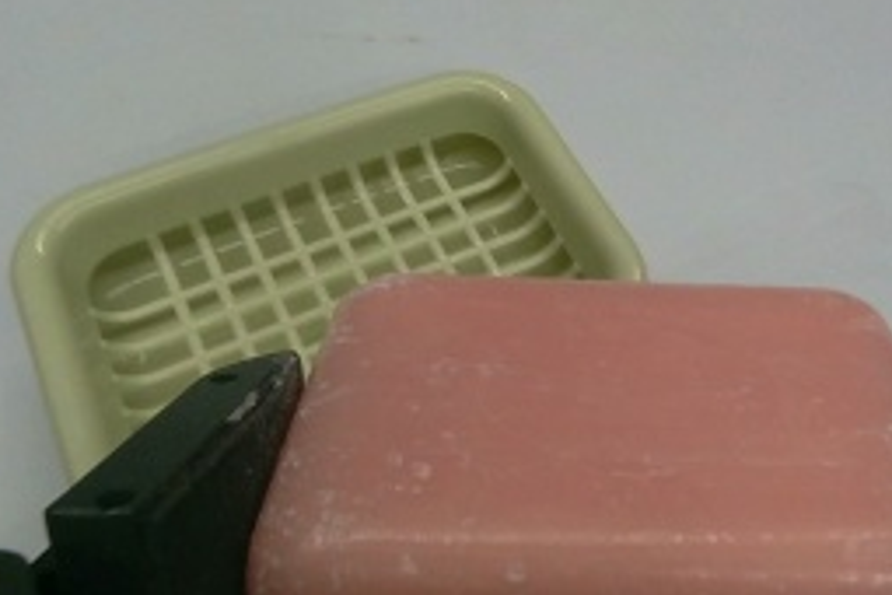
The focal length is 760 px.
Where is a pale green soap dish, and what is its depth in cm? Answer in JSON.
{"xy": [320, 246], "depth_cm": 18.1}
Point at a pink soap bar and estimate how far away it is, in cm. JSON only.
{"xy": [634, 491], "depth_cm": 7.3}
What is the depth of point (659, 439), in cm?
7.8
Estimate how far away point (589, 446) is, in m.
0.08
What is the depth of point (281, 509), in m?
0.07
